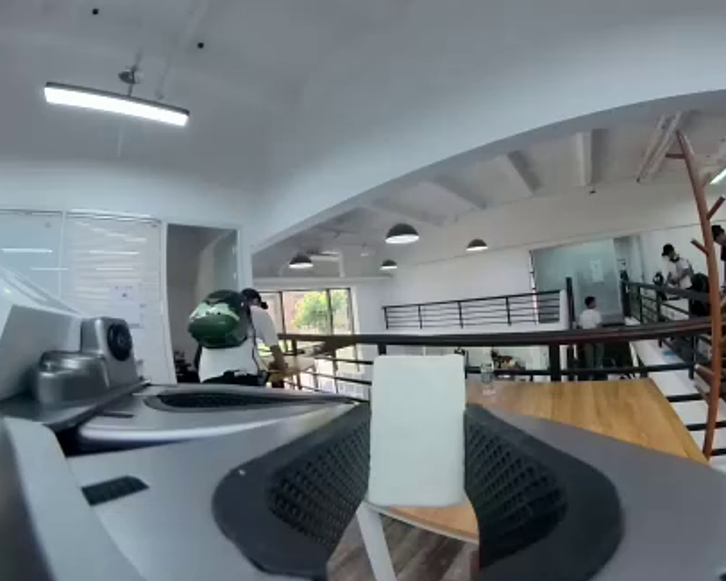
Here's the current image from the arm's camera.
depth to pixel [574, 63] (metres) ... 0.91
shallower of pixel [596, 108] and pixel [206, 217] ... pixel [596, 108]
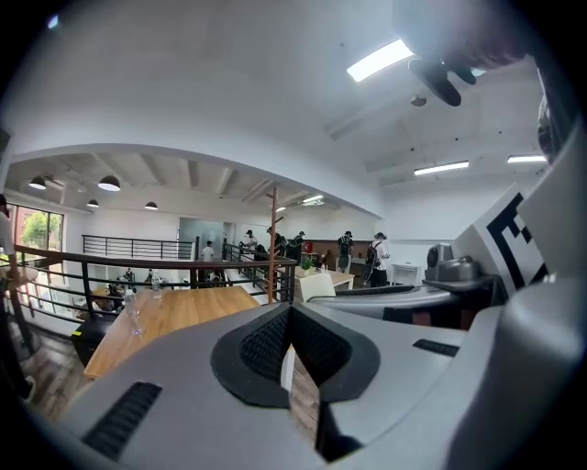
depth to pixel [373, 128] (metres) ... 2.03
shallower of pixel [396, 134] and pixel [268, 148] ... pixel [268, 148]
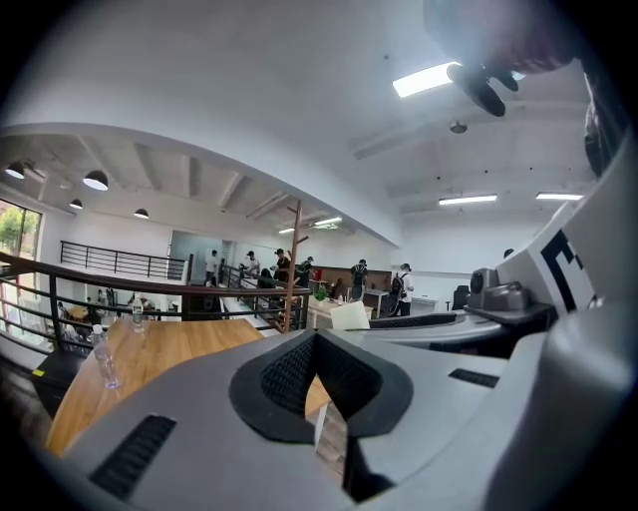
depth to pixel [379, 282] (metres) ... 4.71
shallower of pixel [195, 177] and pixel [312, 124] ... pixel [312, 124]
